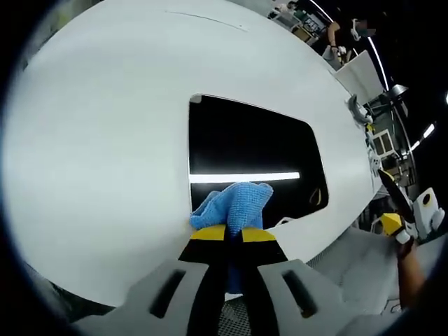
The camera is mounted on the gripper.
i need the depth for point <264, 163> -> 0.177 meters
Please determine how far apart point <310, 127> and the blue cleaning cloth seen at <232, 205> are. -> 0.237 meters
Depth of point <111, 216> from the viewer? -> 0.096 meters
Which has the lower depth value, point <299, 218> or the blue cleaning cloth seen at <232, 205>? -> The blue cleaning cloth seen at <232, 205>
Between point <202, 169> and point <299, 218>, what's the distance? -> 0.147 meters
